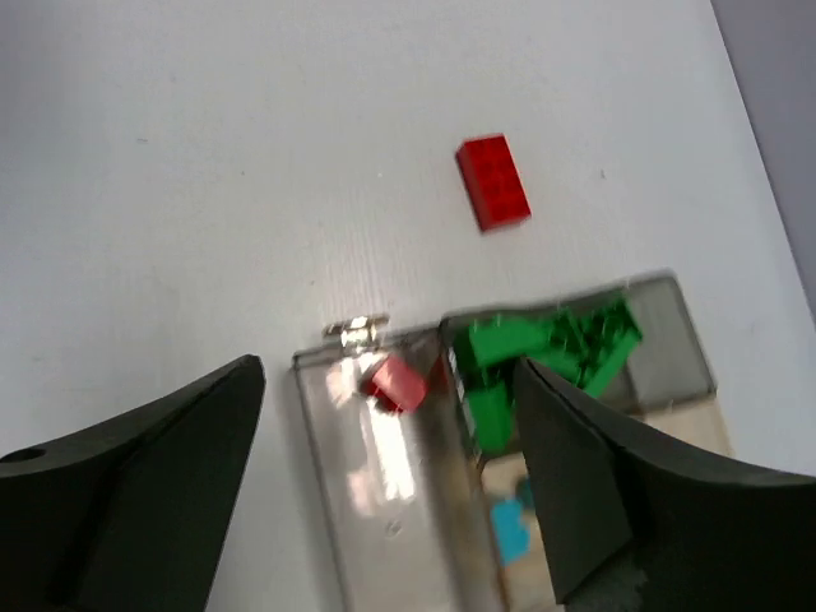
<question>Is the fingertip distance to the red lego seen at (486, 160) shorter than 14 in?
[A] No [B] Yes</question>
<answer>[B]</answer>
